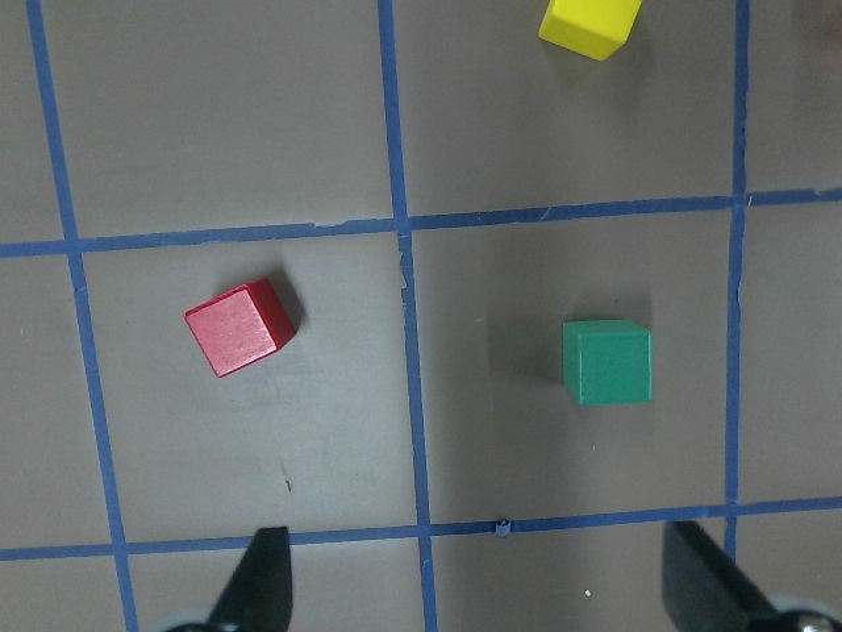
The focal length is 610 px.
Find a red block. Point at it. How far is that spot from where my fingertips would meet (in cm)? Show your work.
Where the fingertips would meet: pixel (471, 537), depth ≈ 16.0 cm
Red block: pixel (244, 325), depth ≈ 40.2 cm
Forward = object depth - fingertip depth = 40.2 - 16.0 = 24.2 cm
Right of the fingertips ≈ -13.1 cm
Down from the fingertips ≈ -5.3 cm
Distance = √(forward² + right² + down²) = √(24.2² + (-13.1)² + (-5.3)²) = 28.0 cm
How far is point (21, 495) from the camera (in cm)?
47.4
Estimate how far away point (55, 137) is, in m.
0.429
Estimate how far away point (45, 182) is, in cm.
43.4
